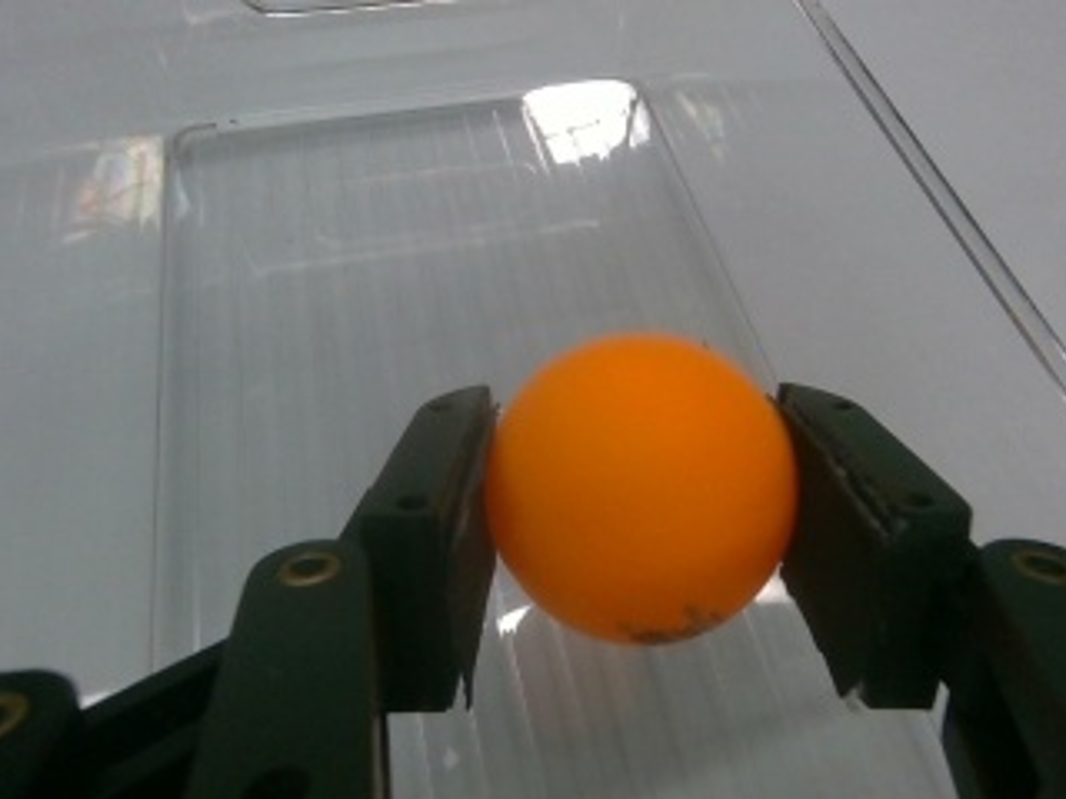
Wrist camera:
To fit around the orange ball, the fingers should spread 37 millimeters.
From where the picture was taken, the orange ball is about 82 millimeters away.
